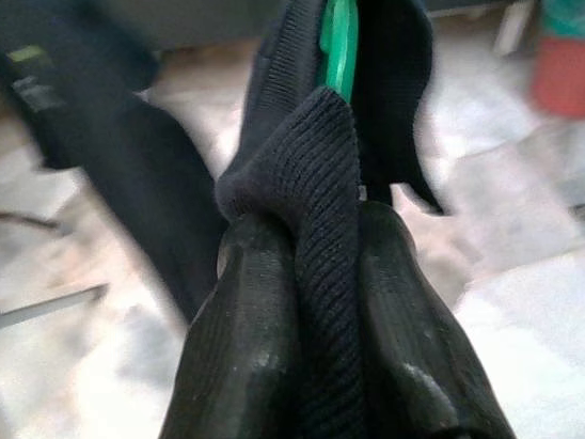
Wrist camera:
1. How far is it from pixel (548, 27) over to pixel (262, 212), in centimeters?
121.1 centimeters.
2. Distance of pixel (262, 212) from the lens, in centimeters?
7.9 centimeters.
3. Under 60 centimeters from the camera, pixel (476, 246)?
No.
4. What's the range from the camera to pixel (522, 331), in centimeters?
80.8 centimeters.
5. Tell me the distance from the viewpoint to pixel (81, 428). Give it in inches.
29.9 inches.
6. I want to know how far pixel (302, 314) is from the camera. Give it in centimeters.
6.5 centimeters.
